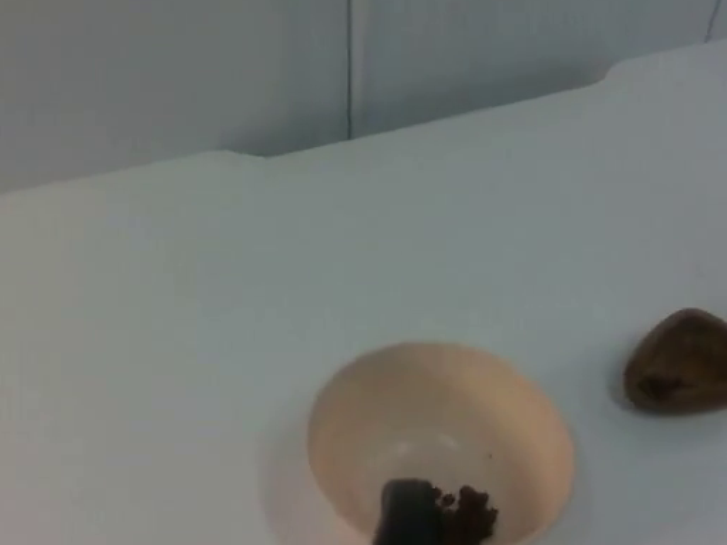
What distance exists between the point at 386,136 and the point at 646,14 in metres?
0.30

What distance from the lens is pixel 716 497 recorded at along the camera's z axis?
525 millimetres

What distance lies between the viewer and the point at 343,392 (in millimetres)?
504

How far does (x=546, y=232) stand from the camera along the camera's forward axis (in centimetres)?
70.4

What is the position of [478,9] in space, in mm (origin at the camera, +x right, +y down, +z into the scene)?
(102, -235, 792)

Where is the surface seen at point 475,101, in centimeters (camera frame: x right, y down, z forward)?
(11.0, -16.9, 86.7)

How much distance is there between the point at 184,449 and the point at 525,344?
0.24m

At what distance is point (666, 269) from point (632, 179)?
11.6 cm

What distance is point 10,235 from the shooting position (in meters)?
0.69

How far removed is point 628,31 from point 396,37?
0.856 feet

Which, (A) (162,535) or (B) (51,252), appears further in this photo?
(B) (51,252)

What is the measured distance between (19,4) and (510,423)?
44.9 centimetres

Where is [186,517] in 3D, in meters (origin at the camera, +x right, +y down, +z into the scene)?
(-0.104, 0.144, 0.505)

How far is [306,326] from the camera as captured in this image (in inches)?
24.43

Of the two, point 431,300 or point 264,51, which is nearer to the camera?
point 431,300

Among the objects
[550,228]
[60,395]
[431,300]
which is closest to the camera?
[60,395]

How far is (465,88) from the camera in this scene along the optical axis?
2.789ft

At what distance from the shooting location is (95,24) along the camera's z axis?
65.8cm

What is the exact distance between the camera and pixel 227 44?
713 mm

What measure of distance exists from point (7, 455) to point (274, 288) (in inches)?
8.56

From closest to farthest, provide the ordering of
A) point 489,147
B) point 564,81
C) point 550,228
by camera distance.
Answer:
point 550,228, point 489,147, point 564,81

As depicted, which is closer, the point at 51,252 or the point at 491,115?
the point at 51,252

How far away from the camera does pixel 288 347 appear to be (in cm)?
60.5
